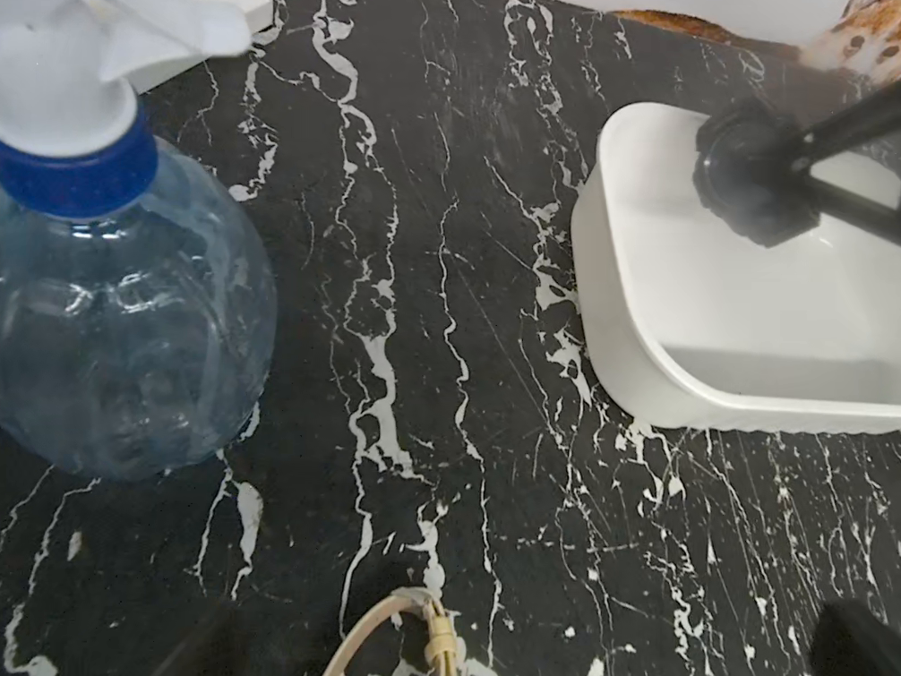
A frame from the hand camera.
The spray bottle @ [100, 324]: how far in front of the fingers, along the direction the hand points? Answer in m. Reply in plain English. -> Only counting the approach direction, the spray bottle @ [100, 324] is forward of the fingertip plane by 0.064 metres.
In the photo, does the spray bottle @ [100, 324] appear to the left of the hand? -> Yes.
